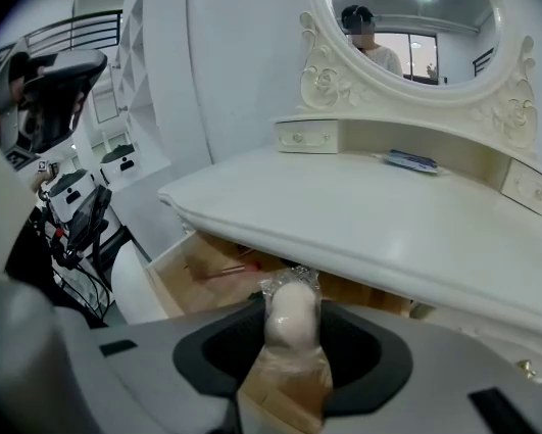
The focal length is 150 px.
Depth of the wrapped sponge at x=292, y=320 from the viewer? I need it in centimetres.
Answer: approx. 8.5 centimetres
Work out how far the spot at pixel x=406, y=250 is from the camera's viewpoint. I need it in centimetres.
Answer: approx. 8.7 centimetres
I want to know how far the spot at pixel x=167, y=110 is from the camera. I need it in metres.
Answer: approx. 0.636 metres
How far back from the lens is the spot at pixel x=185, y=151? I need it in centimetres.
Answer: approx. 78.1 centimetres
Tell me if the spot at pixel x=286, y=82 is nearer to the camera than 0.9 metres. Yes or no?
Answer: yes
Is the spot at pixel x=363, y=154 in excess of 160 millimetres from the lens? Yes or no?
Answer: yes
